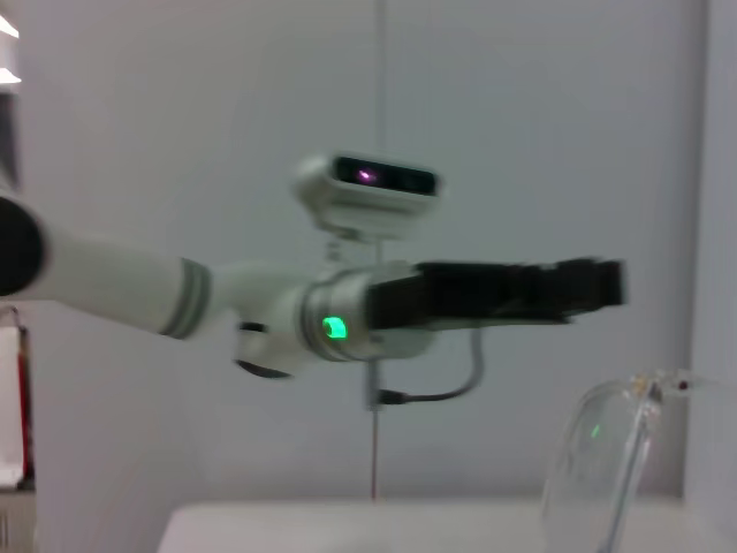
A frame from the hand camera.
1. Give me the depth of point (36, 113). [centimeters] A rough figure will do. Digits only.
74
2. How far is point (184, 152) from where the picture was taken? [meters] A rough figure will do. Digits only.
0.76
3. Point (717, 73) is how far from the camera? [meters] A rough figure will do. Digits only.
0.79
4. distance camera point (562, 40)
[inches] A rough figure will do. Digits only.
31
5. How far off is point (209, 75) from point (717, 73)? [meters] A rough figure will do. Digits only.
0.56
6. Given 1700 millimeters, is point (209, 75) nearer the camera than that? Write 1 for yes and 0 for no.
1
